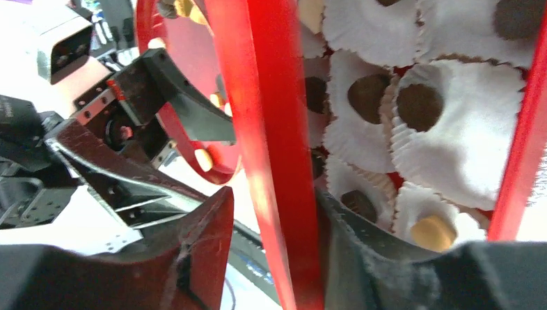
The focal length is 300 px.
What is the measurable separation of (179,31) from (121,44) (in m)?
0.170

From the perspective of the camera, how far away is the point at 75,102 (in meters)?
0.231

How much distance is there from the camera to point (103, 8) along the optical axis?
499 mm

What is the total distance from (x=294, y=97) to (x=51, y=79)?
0.684 feet

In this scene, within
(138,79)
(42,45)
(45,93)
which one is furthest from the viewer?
(138,79)

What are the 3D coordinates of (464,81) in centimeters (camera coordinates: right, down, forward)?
(10.3, -4.0, 16.1)

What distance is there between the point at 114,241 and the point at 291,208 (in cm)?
97.8

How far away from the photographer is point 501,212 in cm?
12.6

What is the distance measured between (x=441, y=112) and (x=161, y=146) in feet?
0.820

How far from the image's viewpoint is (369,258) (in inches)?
2.39

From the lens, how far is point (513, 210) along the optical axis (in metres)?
0.136

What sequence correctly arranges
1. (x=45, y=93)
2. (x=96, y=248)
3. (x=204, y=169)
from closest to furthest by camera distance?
(x=45, y=93) → (x=204, y=169) → (x=96, y=248)

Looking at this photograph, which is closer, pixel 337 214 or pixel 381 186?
pixel 337 214

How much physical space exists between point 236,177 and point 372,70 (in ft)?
1.006

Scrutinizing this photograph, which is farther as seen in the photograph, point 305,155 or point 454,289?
point 305,155

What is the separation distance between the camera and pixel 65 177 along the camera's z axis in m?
0.311

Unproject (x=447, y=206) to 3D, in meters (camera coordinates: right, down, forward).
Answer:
(0.118, 0.035, 0.202)

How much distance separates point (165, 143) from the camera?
31.0 cm

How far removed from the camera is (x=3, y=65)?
2.242ft

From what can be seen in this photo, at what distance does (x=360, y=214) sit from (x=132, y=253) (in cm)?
22.0

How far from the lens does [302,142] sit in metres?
0.104

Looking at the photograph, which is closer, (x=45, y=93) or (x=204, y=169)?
(x=45, y=93)

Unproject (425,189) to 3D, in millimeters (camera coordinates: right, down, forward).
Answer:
(104, 23, 206)
